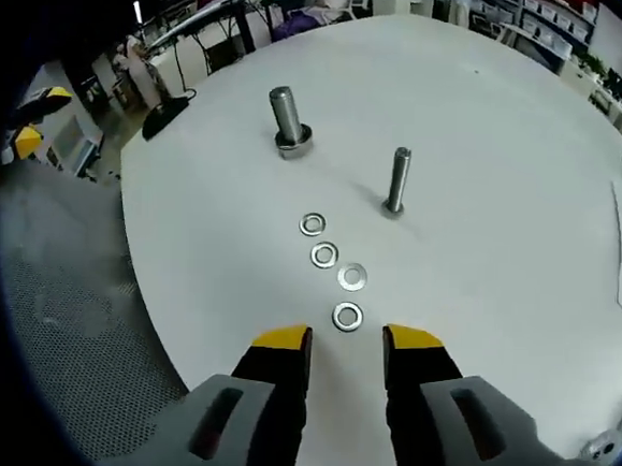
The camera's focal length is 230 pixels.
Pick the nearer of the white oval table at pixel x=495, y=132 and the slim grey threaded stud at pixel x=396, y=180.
the slim grey threaded stud

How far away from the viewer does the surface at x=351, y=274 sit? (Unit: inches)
5.8 inches

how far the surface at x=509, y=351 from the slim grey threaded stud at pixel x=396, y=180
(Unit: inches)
5.8 inches

